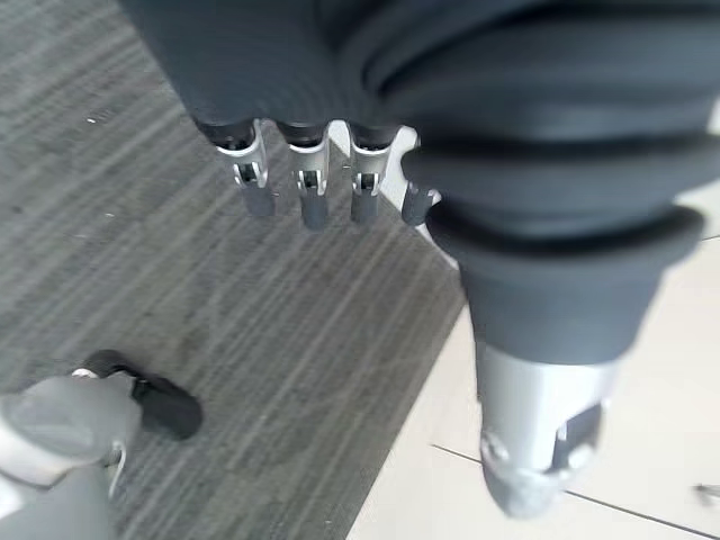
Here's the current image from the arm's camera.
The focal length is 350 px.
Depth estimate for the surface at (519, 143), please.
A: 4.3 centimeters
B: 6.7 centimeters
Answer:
A
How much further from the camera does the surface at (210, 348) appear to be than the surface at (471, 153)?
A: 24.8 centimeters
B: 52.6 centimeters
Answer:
B
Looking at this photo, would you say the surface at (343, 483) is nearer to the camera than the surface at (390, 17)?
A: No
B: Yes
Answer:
A
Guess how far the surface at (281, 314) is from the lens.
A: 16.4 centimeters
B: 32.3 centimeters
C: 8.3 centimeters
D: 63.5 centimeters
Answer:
D
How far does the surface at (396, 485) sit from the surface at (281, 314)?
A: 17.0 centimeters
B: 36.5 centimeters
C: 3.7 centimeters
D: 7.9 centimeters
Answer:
B
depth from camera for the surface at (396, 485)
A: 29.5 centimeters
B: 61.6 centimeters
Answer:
B
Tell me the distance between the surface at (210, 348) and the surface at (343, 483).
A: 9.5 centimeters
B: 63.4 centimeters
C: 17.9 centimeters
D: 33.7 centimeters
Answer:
D
